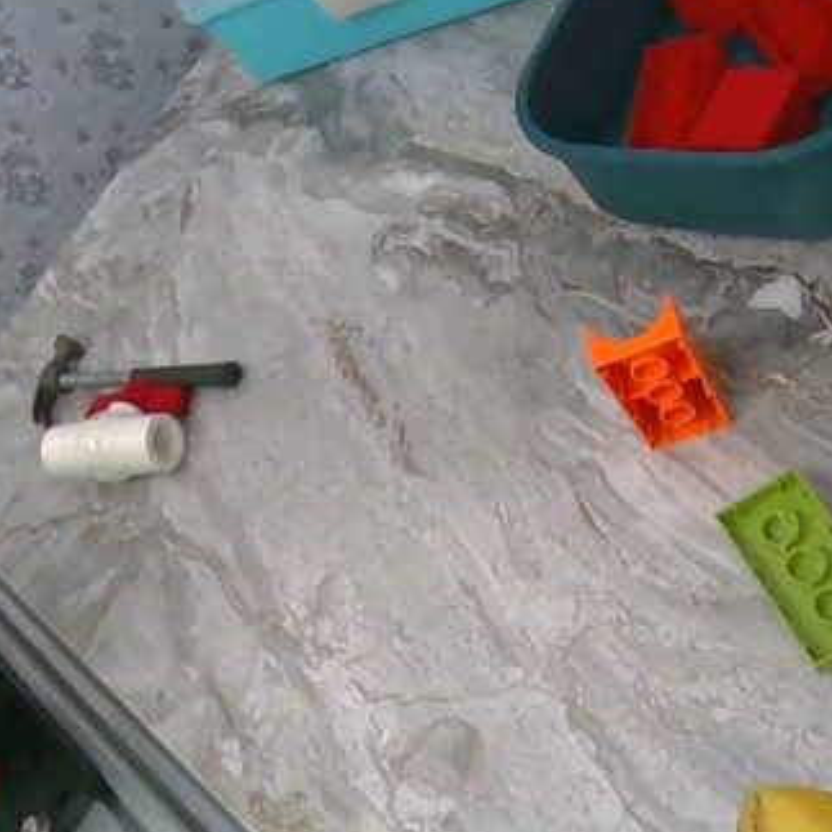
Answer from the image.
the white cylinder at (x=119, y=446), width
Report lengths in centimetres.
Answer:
About 3.9 centimetres.
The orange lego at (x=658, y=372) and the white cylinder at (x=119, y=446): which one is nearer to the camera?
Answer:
The orange lego.
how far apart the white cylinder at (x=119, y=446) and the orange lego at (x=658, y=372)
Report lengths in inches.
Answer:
About 11.6 inches.
